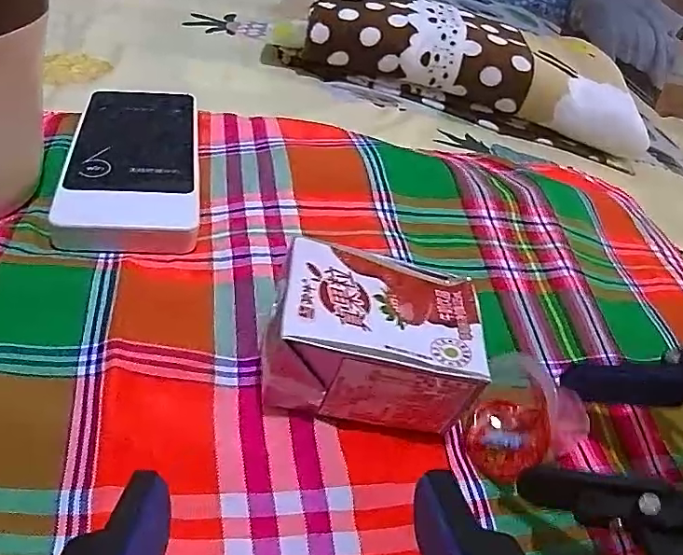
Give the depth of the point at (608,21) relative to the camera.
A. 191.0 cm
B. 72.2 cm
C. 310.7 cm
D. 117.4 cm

D

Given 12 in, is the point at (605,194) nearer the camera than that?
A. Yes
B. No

B

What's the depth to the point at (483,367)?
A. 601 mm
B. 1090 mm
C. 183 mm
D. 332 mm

C

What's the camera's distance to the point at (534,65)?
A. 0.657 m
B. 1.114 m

A

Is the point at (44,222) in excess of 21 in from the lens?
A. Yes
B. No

B

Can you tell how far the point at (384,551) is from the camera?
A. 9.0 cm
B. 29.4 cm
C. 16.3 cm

C

